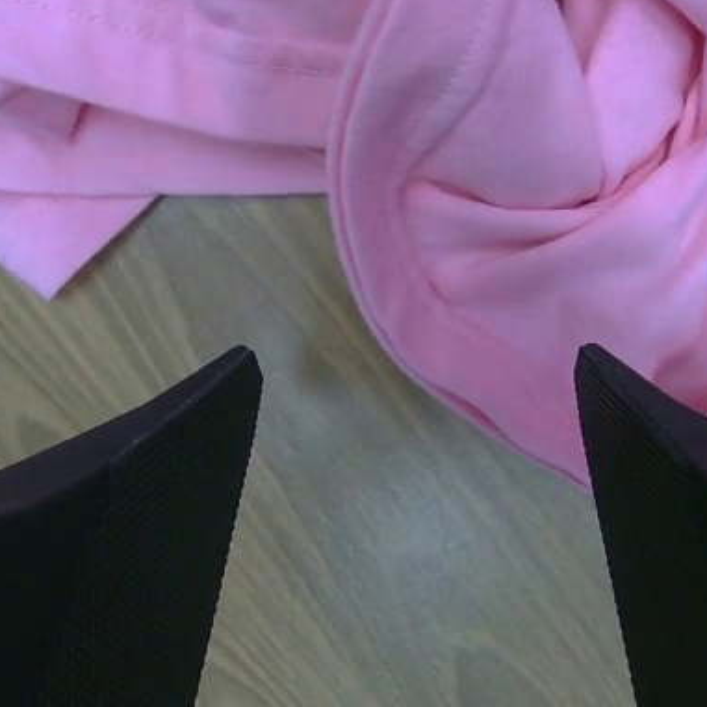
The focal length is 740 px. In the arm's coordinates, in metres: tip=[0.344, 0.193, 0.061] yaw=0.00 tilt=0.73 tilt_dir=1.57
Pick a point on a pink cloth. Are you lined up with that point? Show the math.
Pink cloth: pixel (665, 89)
Going straight down, the gripper lands at: (418, 336)
Offset right in the picture ≈ 0.054 m
Offset up in the picture ≈ 0.055 m
Picture right, in the arm's axes = (cos(yaw), sin(yaw)) = (cos(0.00), sin(0.00)) = (1.000, 0.000)
Picture up, in the arm's axes = (-sin(yaw), cos(yaw)) = (0.000, 1.000)
Move = offset right × picture right + offset up × picture up = 0.054 × (1.000, 0.000) + 0.055 × (0.000, 1.000) = (0.054, 0.055) m
New position = tip + move = (0.344, 0.193) + (0.054, 0.055) = (0.398, 0.248) m
Length of the move = √(0.054² + 0.055²) = 0.077 m
Lined up (within 0.02 m)? 0.077 ≥ 0.02, so no
